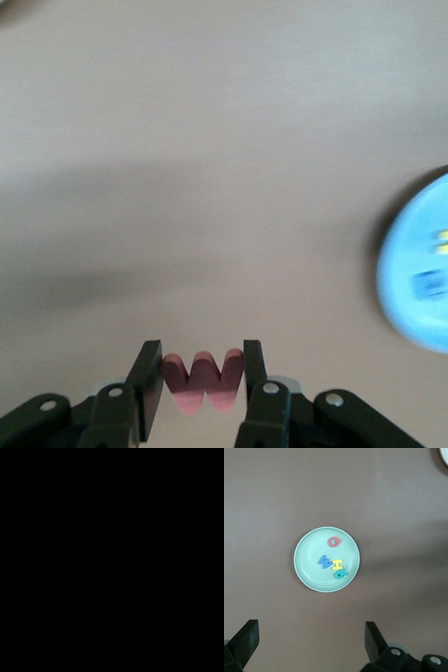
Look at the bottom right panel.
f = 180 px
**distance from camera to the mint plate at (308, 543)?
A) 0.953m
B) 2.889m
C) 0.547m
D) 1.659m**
C

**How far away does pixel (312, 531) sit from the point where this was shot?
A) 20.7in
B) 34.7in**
A

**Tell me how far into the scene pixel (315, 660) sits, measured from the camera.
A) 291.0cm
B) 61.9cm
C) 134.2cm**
B

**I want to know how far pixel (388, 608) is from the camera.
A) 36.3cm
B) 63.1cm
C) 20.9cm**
B

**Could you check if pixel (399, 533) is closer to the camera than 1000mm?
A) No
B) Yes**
B

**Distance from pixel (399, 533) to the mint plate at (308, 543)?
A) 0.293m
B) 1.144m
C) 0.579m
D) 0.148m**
A

